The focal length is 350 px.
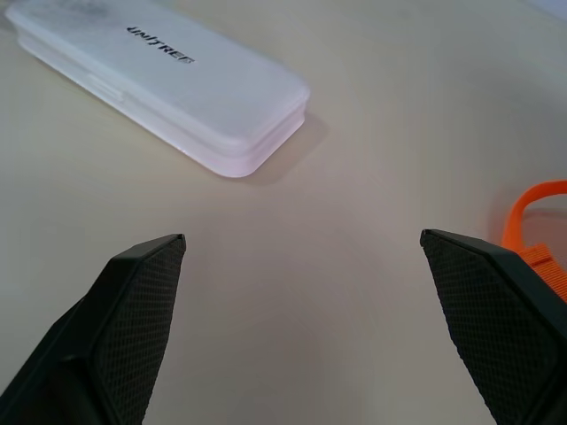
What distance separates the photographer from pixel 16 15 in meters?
0.190

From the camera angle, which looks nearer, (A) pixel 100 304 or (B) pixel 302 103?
(A) pixel 100 304

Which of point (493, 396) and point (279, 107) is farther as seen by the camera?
point (279, 107)

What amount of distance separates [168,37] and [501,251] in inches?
7.73

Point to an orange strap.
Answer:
[536, 232]

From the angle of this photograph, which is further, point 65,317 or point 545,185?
point 545,185

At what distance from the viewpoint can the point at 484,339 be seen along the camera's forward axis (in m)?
0.072

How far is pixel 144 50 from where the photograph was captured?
18.6 centimetres

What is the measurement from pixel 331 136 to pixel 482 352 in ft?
0.534

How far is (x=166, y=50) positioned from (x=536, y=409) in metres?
0.206

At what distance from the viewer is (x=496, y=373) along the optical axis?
68mm

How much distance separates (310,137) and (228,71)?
2.41 inches

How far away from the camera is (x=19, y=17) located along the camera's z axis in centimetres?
18.9

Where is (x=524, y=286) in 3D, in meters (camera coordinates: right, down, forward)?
(0.045, 0.014, 0.064)

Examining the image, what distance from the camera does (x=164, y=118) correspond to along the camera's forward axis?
17.1cm

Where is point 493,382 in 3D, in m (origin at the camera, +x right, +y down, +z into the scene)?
(0.043, 0.034, 0.069)

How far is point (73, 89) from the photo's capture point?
205 millimetres

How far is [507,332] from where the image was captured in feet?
0.213
